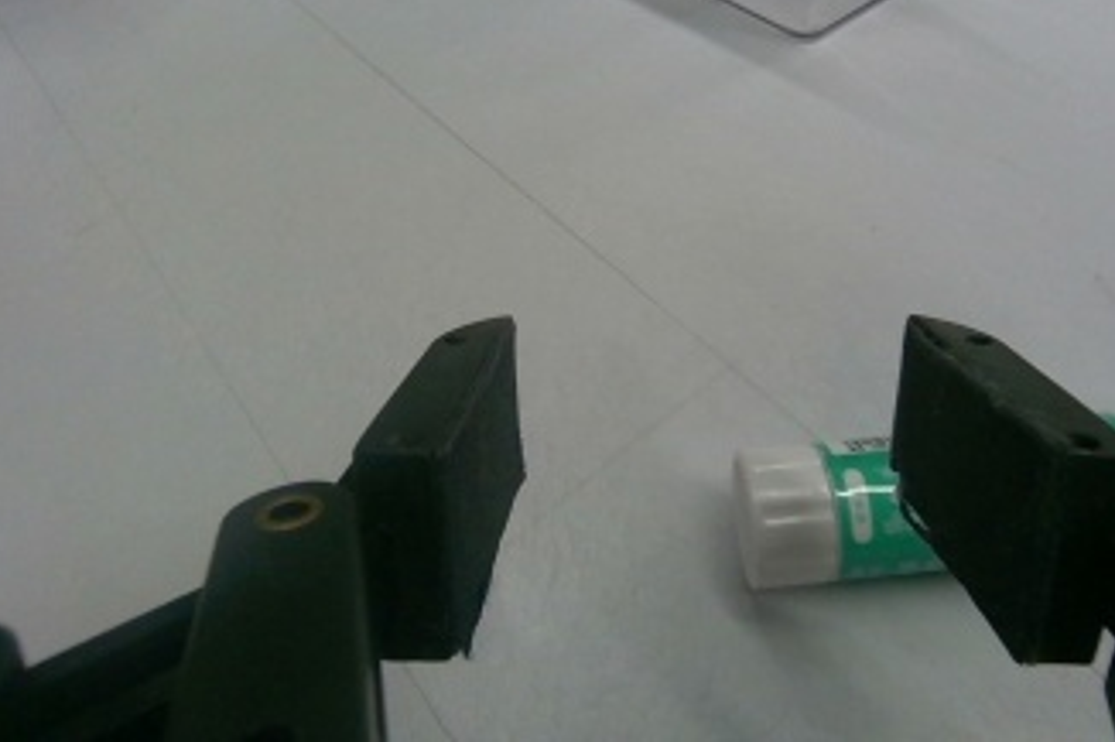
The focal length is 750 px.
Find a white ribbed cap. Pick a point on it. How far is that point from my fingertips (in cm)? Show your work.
Where the fingertips would meet: at (700, 374), depth ≈ 11.2 cm
White ribbed cap: at (781, 487), depth ≈ 13.0 cm
Ahead = object depth - fingertip depth = 13.0 - 11.2 = 1.8 cm
Right of the fingertips ≈ 1.6 cm
Down from the fingertips ≈ 2.1 cm
Straight-line distance = sqrt(ahead^2 + right^2 + down^2) = sqrt(1.8^2 + 1.6^2 + 2.1^2) = 3.2 cm
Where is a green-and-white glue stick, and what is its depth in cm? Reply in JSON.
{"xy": [825, 531], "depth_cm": 12.8}
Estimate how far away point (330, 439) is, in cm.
16.9
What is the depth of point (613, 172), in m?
0.220
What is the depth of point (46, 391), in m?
0.181
